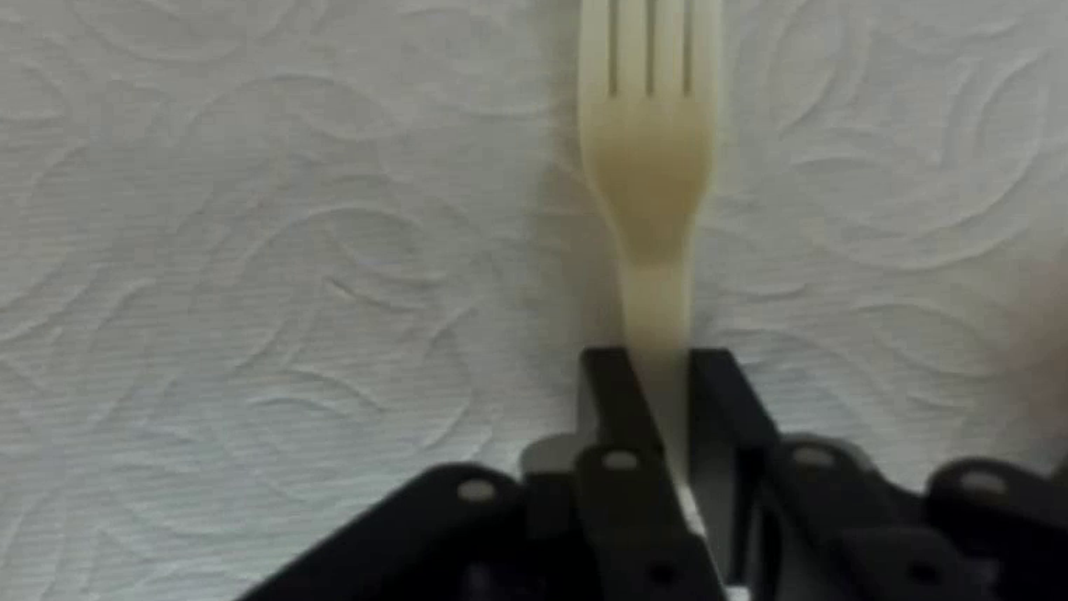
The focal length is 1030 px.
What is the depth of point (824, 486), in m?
0.123
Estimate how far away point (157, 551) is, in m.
0.180
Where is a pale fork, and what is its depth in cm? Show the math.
Pixel: (652, 156)
Endpoints: (587, 181), (709, 185)
Size in pixels = √((709 − 587)² + (185 − 181)²) = 122 px
Actual size ≈ 2.0 cm
Distance = focal length × actual size / size in pixels = 1030 × 2.0 / 122 = 16.9 cm
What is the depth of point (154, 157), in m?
0.186
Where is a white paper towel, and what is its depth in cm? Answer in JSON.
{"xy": [205, 251], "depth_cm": 18.3}
